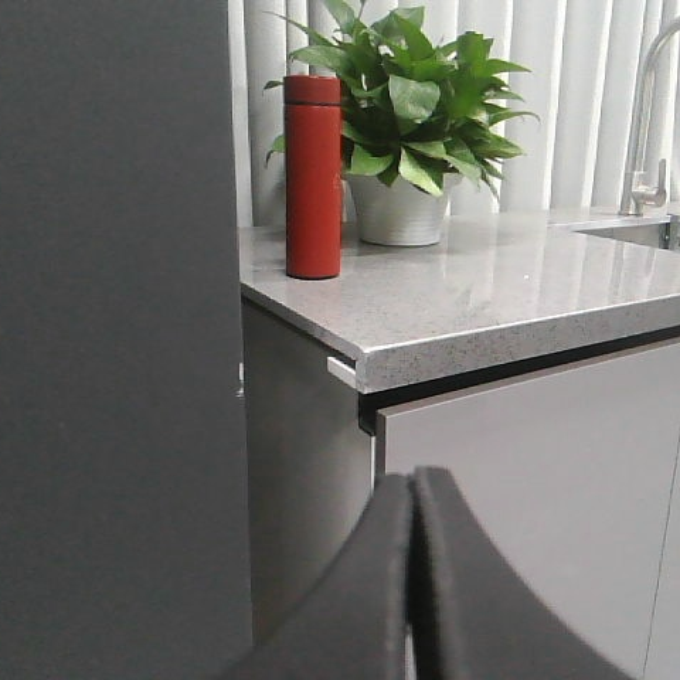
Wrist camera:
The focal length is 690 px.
To widen the gap between the potted plant and the chrome tap by nudging only the chrome tap, which side of the chrome tap do you touch, right or left, in the camera's view? left
Taking error as where the robot ended minus where it should be, in image x increasing rightward: if it should be at the red bottle seen at (310, 95) but ended at the potted plant, is the error positive or negative? positive
Taking x as the pixel column, increasing rightward, which object would argmin over x return: the red bottle seen at (310, 95) or the chrome tap? the red bottle
Would the potted plant take up less of the picture if it were relocated to the chrome tap's position? yes
A time-of-flight sensor at the camera times light round trips. Which gives the shorter round trip: the chrome tap or the potted plant? the potted plant
